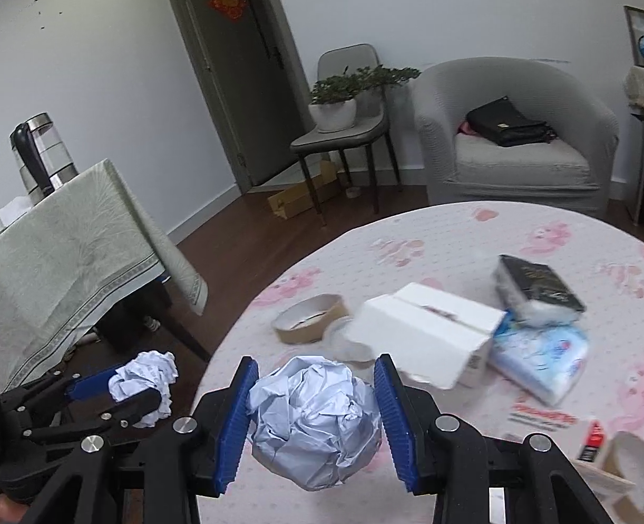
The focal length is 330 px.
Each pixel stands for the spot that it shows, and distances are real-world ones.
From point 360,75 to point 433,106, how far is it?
55.9 centimetres

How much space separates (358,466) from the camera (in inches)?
3.71

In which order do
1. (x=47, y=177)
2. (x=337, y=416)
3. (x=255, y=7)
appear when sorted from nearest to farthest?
(x=337, y=416), (x=47, y=177), (x=255, y=7)

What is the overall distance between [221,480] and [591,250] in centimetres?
35.7

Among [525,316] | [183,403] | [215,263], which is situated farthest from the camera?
[215,263]

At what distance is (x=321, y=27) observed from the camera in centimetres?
139.5

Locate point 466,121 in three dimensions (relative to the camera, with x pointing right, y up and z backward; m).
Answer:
(0.611, 0.598, -1.182)

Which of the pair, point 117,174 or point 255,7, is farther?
point 255,7

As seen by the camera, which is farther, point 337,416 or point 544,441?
point 337,416

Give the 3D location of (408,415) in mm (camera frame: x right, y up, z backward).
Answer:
(24, -42, -80)

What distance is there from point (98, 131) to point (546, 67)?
7.476 ft

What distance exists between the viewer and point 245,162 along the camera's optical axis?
7.864 ft

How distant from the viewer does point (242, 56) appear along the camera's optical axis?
2.165 metres

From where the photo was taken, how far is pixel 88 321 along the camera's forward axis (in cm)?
54.2

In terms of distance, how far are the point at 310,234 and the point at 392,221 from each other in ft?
3.936

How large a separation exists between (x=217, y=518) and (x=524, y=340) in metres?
0.228

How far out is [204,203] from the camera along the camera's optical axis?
7.243 ft

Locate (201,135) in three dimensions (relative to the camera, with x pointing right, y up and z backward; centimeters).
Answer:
(-85.6, 91.7, -208.7)

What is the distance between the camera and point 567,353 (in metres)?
0.156

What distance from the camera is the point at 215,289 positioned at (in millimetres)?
1391

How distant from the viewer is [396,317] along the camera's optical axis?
0.598ft

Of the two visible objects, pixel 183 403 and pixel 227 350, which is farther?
pixel 183 403

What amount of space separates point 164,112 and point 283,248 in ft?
4.265
